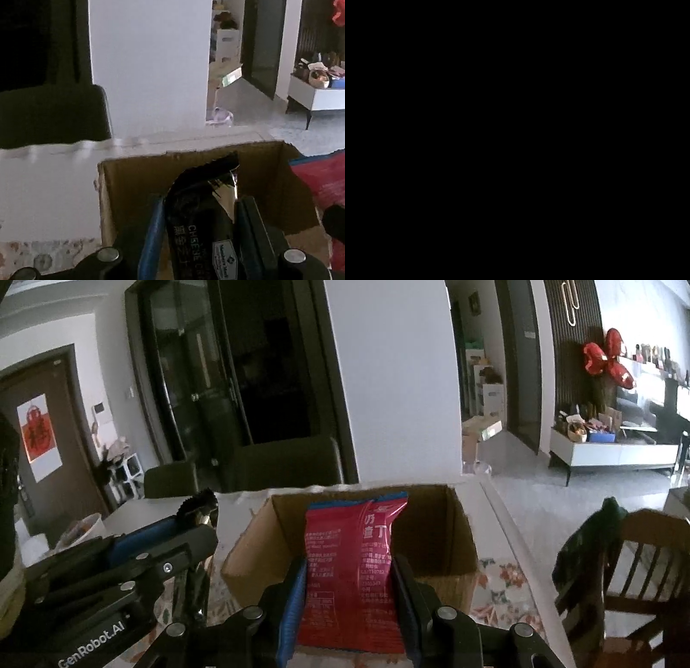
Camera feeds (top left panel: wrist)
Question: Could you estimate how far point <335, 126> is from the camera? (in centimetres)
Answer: 228.0

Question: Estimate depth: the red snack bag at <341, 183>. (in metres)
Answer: 0.133

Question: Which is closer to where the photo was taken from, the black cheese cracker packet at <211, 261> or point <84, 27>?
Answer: black cheese cracker packet at <211, 261>

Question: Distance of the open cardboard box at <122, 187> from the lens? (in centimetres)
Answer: 31.5

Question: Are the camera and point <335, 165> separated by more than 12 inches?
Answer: Nope.

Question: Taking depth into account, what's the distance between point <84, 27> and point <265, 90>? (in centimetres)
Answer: 234.1

